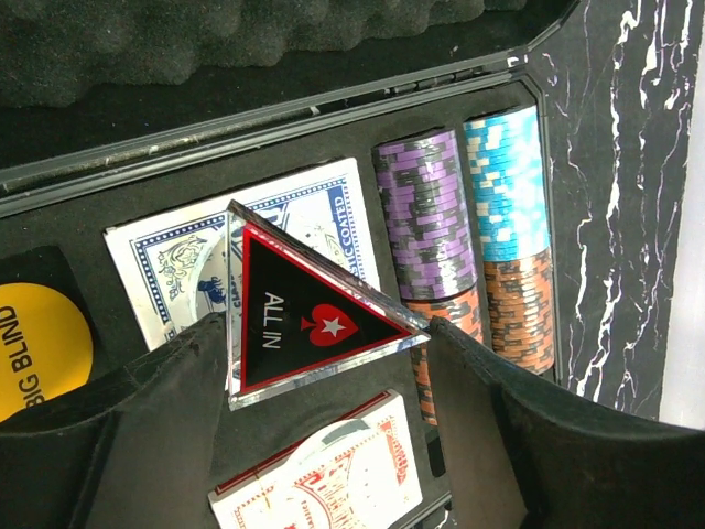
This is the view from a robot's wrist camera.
nearer the camera? the point at (139, 79) or the point at (327, 244)
a) the point at (327, 244)
b) the point at (139, 79)
b) the point at (139, 79)
Any idea how far the point at (327, 244) is from the point at (490, 58)?
a) 8.9 in
b) 4.4 in
b) 4.4 in
Estimate how far the point at (595, 333) lies from the point at (142, 197) in the physical scene.
a) 15.1 in
b) 7.4 in
a) 15.1 in
How much distance separates the camera from the point at (142, 197)?
a) 1.6 in
b) 3.0 in
c) 5.7 in
c) 5.7 in
Along the viewing direction, how far away is the point at (622, 49)?
a) 8.6 in
b) 13.9 in
c) 22.3 in
d) 36.0 in
b) 13.9 in
How far does the point at (490, 58) lie from the point of view of this shot?
a) 15.8 in
b) 58.5 in
c) 30.4 in
d) 8.2 in
d) 8.2 in
Work out how far the point at (595, 333) is from the camera's viewpoint.
a) 16.0 in
b) 23.7 in
c) 10.8 in
a) 16.0 in
